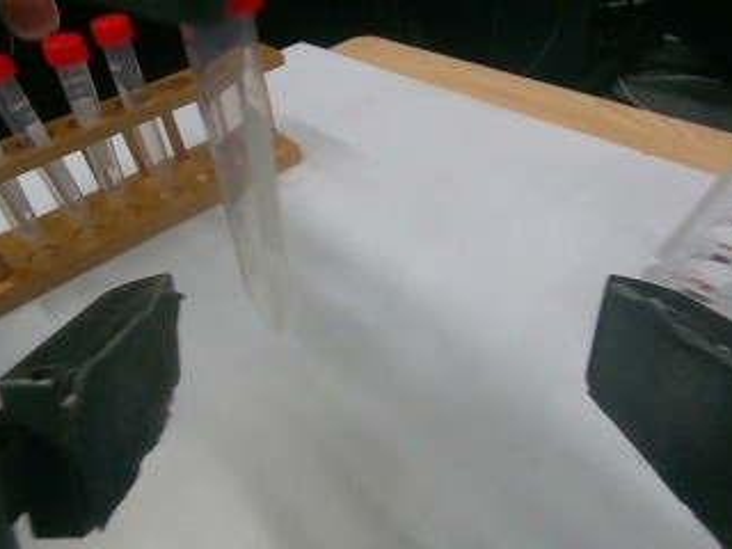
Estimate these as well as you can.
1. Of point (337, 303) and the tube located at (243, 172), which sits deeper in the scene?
point (337, 303)
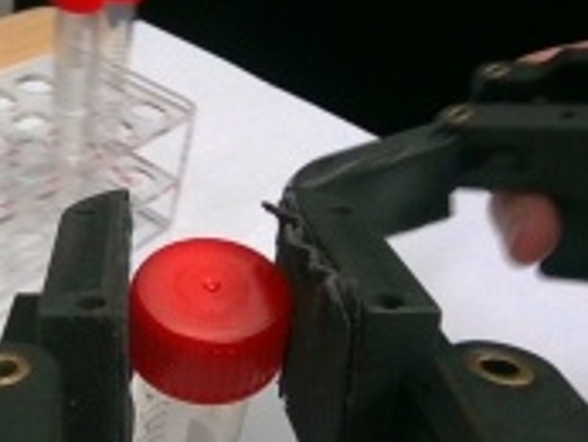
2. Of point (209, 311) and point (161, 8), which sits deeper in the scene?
point (161, 8)
